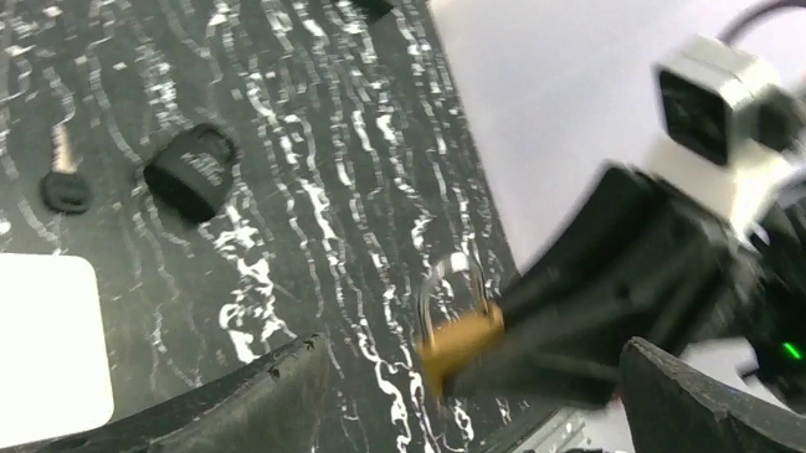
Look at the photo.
If the key at (66, 194) were nudged slightly rightward in the image, would it get farther sideways from the black padlock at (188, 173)?
no
Would a small move of the gripper to the camera's right take it farther from the key at (66, 194)?
yes
